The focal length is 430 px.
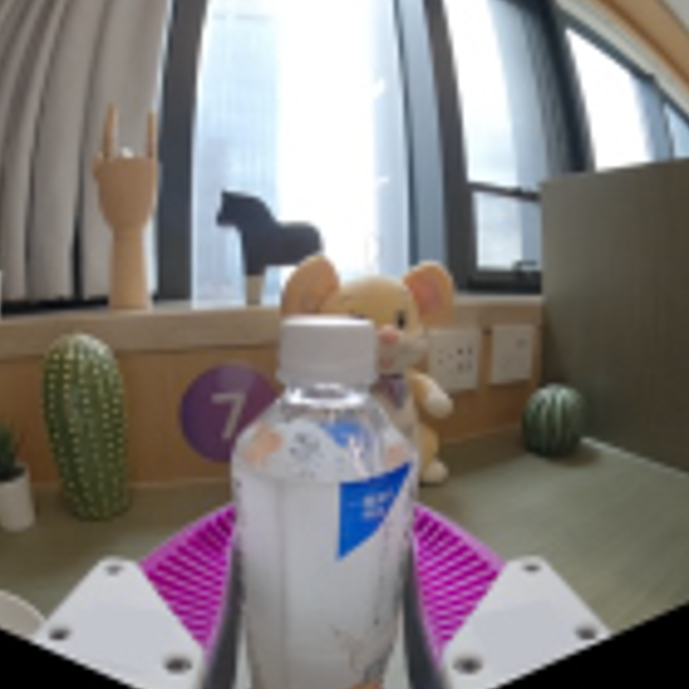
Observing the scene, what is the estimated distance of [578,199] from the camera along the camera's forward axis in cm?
55.5

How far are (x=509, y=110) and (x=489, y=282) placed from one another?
701mm

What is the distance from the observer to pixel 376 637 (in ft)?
0.347

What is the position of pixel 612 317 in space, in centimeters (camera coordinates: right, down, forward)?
(38.2, -3.6, 52.4)

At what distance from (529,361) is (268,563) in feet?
2.077

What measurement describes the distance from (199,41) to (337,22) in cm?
49.6

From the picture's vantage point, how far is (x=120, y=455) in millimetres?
375

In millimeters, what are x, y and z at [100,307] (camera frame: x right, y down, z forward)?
(-433, -64, 680)

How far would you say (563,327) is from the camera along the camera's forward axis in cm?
61.5

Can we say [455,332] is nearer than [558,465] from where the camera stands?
No

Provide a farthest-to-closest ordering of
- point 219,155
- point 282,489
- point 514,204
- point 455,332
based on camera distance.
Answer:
point 514,204 > point 219,155 > point 455,332 > point 282,489

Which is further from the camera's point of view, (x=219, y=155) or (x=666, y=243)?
(x=219, y=155)

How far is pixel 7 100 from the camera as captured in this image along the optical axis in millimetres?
503

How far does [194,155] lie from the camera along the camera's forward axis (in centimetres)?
88.3

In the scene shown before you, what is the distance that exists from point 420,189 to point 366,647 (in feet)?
4.177

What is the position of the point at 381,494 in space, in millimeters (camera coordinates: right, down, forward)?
(9, 36, 99)

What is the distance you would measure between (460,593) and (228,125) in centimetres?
111.6

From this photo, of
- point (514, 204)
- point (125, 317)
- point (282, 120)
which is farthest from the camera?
point (514, 204)

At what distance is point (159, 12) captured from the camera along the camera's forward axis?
66.4 centimetres

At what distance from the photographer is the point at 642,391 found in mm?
481

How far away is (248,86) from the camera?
97.3 cm

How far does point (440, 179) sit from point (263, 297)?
82.5 centimetres

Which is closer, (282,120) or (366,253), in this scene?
(282,120)
